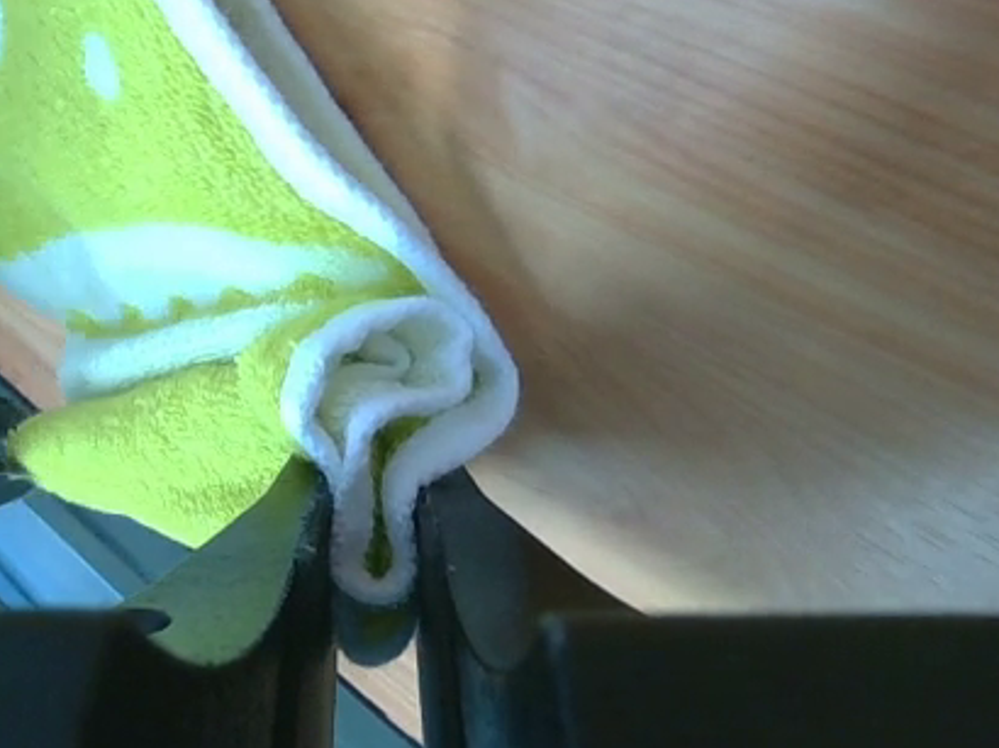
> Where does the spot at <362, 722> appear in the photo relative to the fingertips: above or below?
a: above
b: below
b
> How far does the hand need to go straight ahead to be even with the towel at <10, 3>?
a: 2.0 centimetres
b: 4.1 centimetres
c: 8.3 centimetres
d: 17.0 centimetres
b
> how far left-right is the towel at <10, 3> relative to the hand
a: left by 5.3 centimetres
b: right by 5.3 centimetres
a
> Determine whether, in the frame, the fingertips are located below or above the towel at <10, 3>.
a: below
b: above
a
